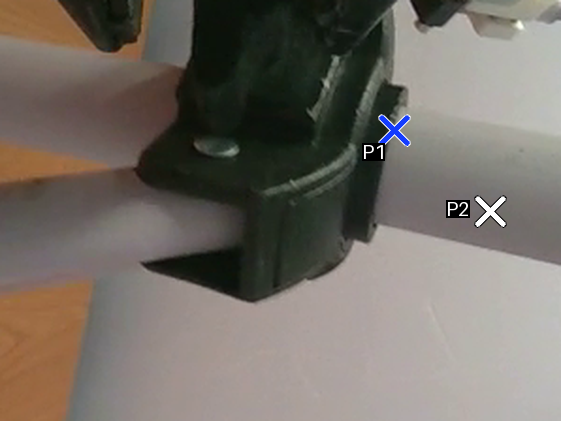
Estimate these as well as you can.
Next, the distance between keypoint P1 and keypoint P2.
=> 1.9 centimetres.
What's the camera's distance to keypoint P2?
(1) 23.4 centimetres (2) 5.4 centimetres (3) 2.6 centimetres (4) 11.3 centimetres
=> 4
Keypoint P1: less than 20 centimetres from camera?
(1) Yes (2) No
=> 1
